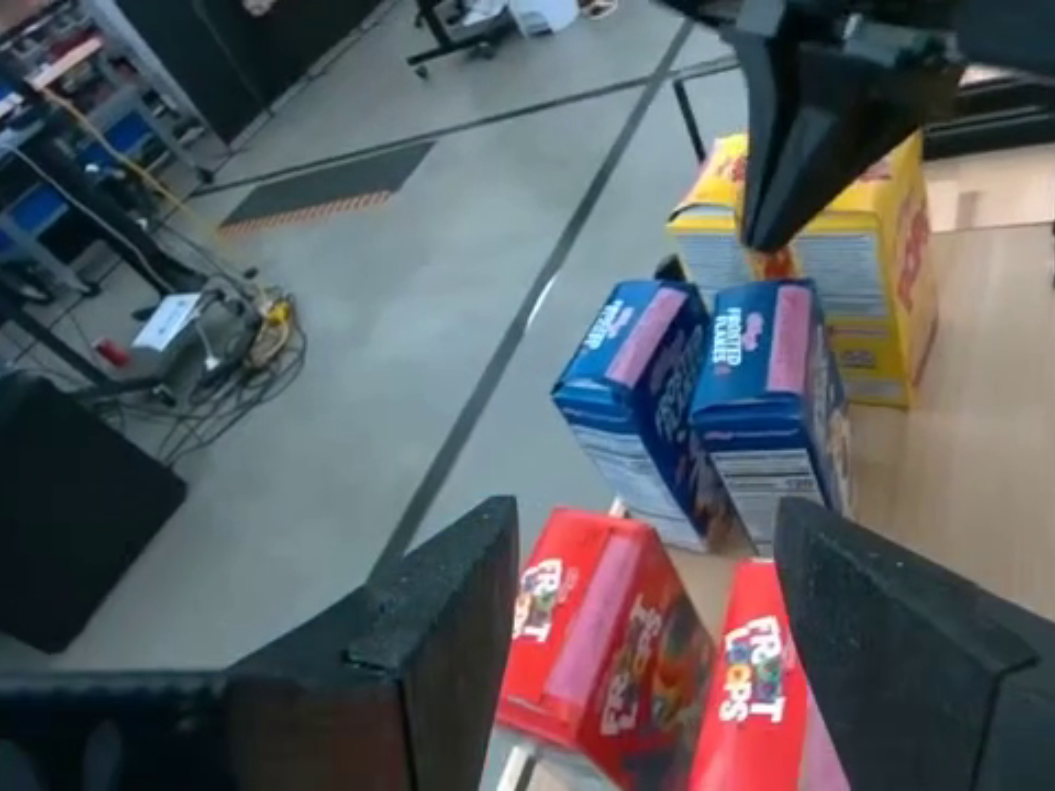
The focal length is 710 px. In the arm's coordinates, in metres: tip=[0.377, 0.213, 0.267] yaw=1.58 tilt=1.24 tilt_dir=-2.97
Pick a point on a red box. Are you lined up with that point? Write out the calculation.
Red box: at (765, 743)
Where the gripper would land if lowered straight down: (798, 761)
Error right in the image ≈ -0.007 m
Error up in the image ≈ 0.006 m
Image right, in the arm's axes = (cos(yaw), sin(yaw)) = (cos(1.58), sin(1.58)) = (-0.009, 1.000)
Image up, in the arm's axes = (-sin(yaw), cos(yaw)) = (-1.000, -0.009)
Move = error right × image right + error up × image up = -0.007 × (-0.009, 1.000) + 0.006 × (-1.000, -0.009) = (-0.006, -0.007) m
Target = tip + move = (0.377, 0.213) + (-0.006, -0.007) = (0.371, 0.206) m
Distance to move = √((-0.006)² + (-0.007)²) = 0.009 m
Lined up (within 0.02 m)? 0.009 < 0.02, so yes
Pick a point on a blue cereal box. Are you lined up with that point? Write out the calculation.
Blue cereal box: at (625, 387)
Where the gripper would land if lowered straight down: (798, 761)
Error right in the image ≈ -0.035 m
Error up in the image ≈ 0.146 m
Image right, in the arm's axes = (cos(yaw), sin(yaw)) = (cos(1.58), sin(1.58)) = (-0.009, 1.000)
Image up, in the arm's axes = (-sin(yaw), cos(yaw)) = (-1.000, -0.009)
Move = error right × image right + error up × image up = -0.035 × (-0.009, 1.000) + 0.146 × (-1.000, -0.009) = (-0.146, -0.036) m
Target = tip + move = (0.377, 0.213) + (-0.146, -0.036) = (0.231, 0.177) m
Distance to move = √((-0.146)² + (-0.036)²) = 0.150 m
Lined up (within 0.02 m)? 0.150 ≥ 0.02, so no
